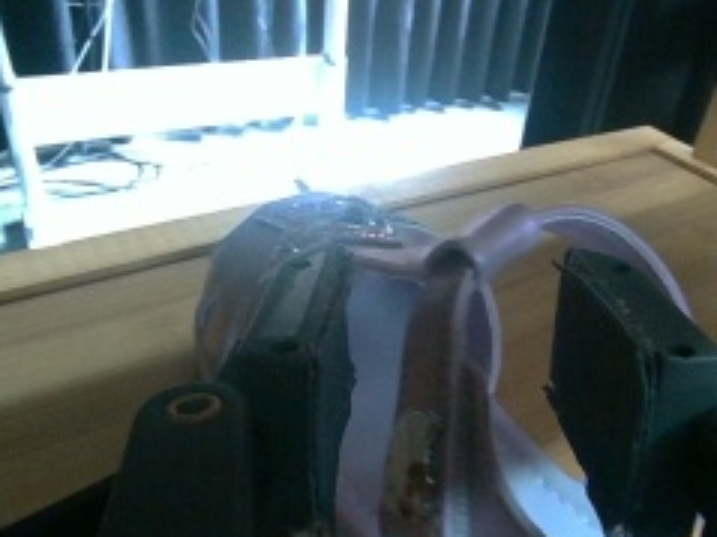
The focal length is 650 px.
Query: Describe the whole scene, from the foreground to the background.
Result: In the foreground, a pale purple strappy shoe with a shiny decorated front is at a gripper's black jaws, above a wooden surface with a raised edge. Behind it, a brightly lit area holds a white frame and some loose cables, with a dark pleated curtain at the back.
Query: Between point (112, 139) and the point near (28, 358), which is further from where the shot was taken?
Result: point (112, 139)
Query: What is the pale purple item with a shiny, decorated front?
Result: A strappy shoe or sandal
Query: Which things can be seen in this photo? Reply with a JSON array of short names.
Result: ["strappy shoe", "black gripper jaws", "wooden surface", "white frame", "cables", "dark curtain"]
